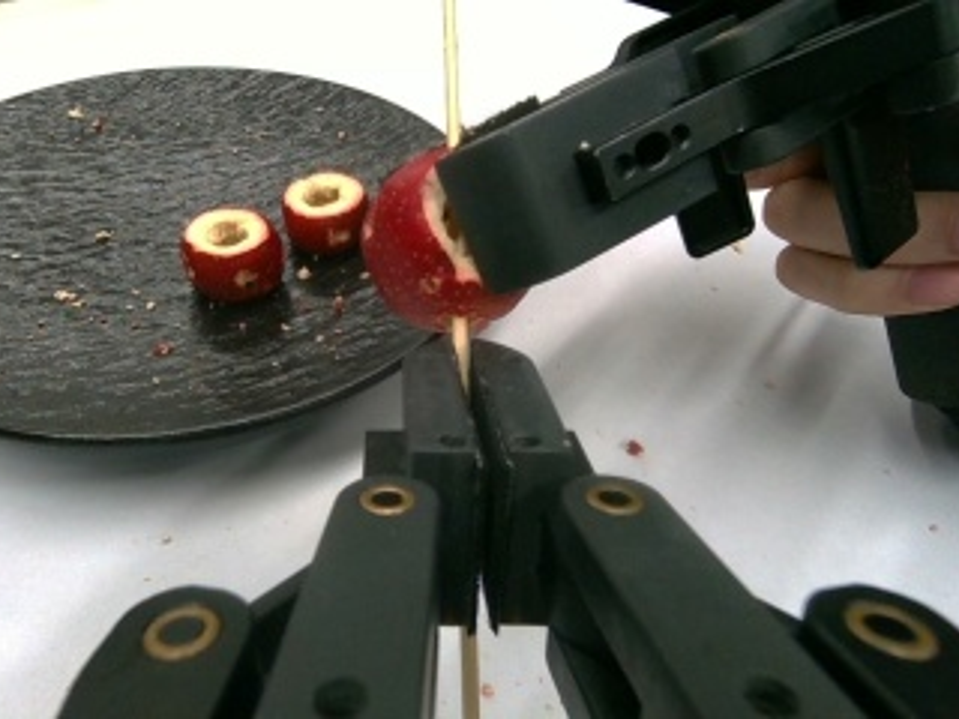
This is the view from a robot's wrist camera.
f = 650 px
Measure the width of the cored red fruit at pixel (229, 244) from the image. A rough figure will do.
roughly 30 millimeters
the depth at the cored red fruit at pixel (229, 244)? A rough figure will do.
roughly 201 millimeters
Give me the depth of the round black textured plate at pixel (10, 307). A rough figure will do.
roughly 191 millimeters
